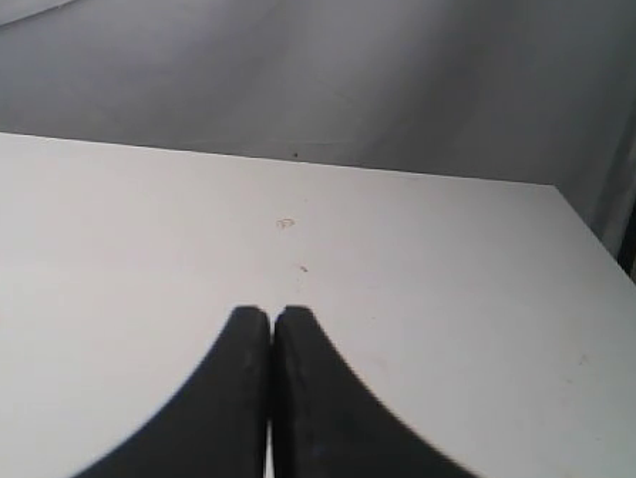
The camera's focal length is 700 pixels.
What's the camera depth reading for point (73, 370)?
About 0.390 metres.
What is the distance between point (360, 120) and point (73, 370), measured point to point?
About 0.586 metres.
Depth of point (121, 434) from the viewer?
About 0.358 metres.
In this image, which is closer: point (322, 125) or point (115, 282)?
Point (115, 282).
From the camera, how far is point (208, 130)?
About 0.889 metres.
